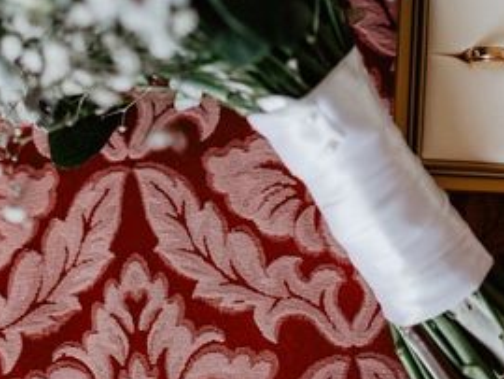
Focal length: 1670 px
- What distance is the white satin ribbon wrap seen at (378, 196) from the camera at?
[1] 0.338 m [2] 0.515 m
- [2]
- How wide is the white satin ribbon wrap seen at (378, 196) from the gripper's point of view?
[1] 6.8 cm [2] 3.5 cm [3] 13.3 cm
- [2]
